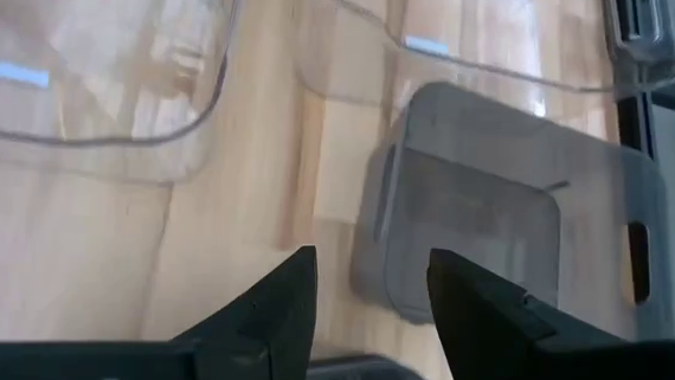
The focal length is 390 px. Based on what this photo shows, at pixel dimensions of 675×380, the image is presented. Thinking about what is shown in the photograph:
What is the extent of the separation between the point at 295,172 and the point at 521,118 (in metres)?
0.156

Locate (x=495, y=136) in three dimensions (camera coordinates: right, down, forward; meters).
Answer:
(0.113, -0.038, 0.272)

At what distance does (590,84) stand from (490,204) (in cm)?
18.2

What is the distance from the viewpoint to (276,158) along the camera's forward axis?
27.2cm

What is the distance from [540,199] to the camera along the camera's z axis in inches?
12.98

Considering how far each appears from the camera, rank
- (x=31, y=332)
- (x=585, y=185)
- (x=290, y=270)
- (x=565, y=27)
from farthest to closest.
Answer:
(x=565, y=27)
(x=585, y=185)
(x=31, y=332)
(x=290, y=270)

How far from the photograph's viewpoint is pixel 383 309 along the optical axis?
0.883ft

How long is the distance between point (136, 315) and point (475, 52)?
1.097ft

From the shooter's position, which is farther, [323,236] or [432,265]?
[323,236]

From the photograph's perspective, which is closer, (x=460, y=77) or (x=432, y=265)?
(x=432, y=265)

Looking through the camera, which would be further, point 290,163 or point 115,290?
point 290,163

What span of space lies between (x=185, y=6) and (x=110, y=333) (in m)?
0.224

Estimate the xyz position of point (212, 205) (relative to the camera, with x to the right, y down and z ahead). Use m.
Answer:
(-0.082, 0.010, 0.253)

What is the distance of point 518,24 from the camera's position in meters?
0.366

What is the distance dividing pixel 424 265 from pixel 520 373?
9.05 inches

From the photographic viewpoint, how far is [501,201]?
1.042 feet

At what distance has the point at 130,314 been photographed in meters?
0.226

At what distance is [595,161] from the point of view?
279 millimetres

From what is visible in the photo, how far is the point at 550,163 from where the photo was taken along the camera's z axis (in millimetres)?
297

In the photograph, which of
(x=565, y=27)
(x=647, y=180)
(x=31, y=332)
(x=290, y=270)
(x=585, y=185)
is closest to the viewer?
(x=290, y=270)

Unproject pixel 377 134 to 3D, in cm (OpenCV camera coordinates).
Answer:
(3.1, -4.3, 29.8)

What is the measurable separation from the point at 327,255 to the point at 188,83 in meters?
0.153

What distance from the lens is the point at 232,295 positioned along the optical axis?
0.801 feet
